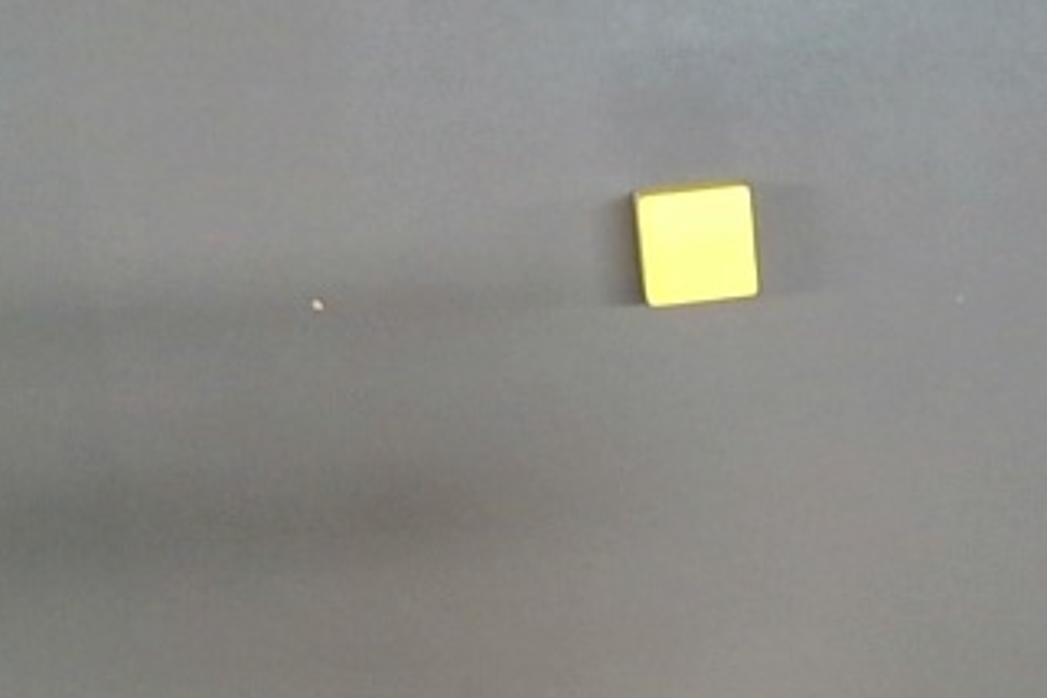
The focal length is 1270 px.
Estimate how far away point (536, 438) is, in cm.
63.1
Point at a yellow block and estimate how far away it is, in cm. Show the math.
Position in the image: (693, 226)
Opposite edges: (691, 186), (703, 302)
Apparent size = sqrt((703 - 691)^2 + (302 - 186)^2) = 117 px
True size ≈ 5.2 cm
Distance = focal length * true size / apparent size = 1270 * 5.2 / 117 = 56.4 cm
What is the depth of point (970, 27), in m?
0.585
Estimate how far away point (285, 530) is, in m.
0.642
